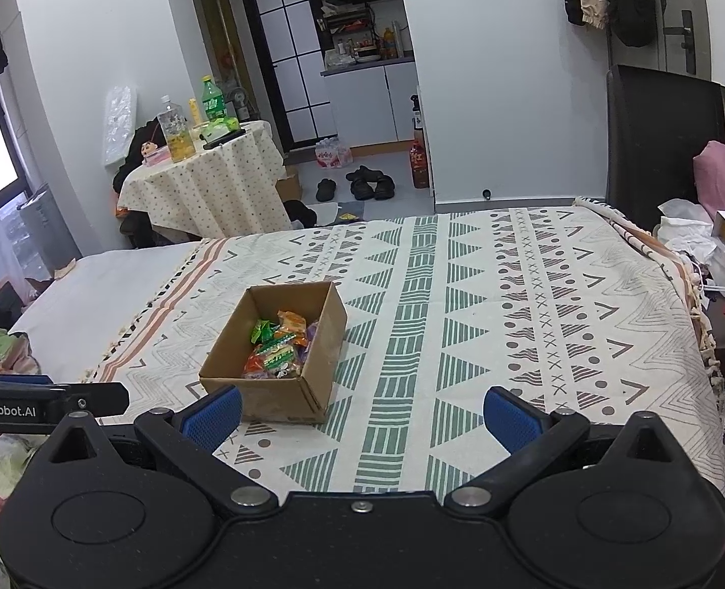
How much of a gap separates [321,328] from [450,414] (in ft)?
0.64

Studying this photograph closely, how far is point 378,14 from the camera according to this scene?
2.49 metres

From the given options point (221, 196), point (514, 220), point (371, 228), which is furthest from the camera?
point (221, 196)

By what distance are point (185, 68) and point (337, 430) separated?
1.90 meters

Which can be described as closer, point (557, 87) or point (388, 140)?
point (557, 87)

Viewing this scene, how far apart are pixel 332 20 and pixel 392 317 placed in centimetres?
303.9

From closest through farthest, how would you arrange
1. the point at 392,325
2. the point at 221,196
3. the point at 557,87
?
1. the point at 392,325
2. the point at 221,196
3. the point at 557,87

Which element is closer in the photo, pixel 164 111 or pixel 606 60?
pixel 164 111

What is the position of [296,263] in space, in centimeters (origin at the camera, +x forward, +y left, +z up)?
(85.4, 15.2, 7.2)

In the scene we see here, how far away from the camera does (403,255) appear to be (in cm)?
76.5

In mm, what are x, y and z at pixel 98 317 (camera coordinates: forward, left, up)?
(828, 707, -62)

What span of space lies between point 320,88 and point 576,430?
349.4 cm

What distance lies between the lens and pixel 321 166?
276.9 centimetres

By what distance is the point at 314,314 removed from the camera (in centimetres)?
59.3

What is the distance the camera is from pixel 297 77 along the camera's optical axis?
2.97m

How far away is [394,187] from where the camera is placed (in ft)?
7.00

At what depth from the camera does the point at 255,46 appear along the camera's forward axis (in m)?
2.80

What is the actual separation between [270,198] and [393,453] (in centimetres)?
101.0

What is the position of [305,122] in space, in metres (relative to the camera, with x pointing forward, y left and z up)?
(3.244, 0.530, 1.619)

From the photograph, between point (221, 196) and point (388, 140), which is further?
point (388, 140)

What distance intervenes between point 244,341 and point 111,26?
203.0 cm

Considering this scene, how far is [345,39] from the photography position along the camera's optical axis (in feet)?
8.59

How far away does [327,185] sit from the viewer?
89.55 inches
